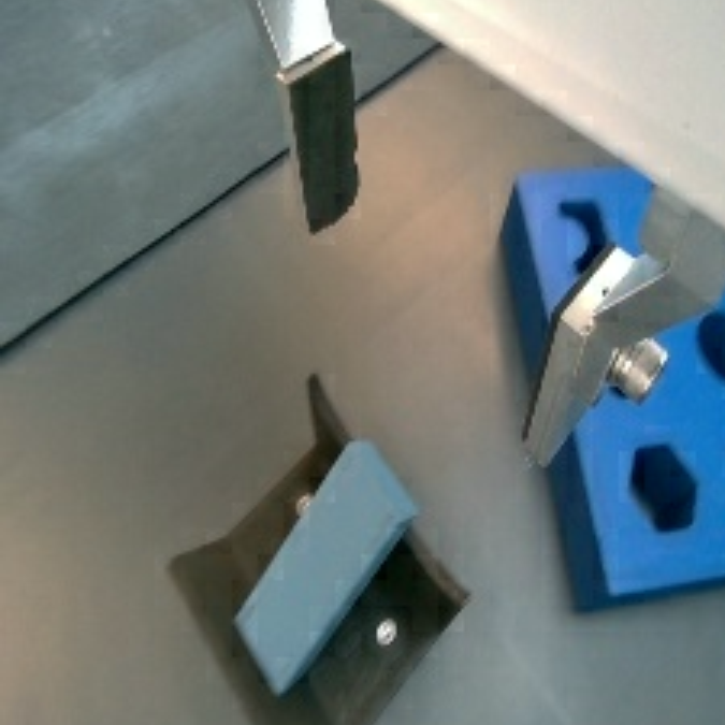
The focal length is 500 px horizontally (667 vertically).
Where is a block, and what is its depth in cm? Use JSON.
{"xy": [359, 510], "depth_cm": 24.6}
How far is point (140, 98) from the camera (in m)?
0.359
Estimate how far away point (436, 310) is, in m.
0.383
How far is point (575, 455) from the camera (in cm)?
30.4
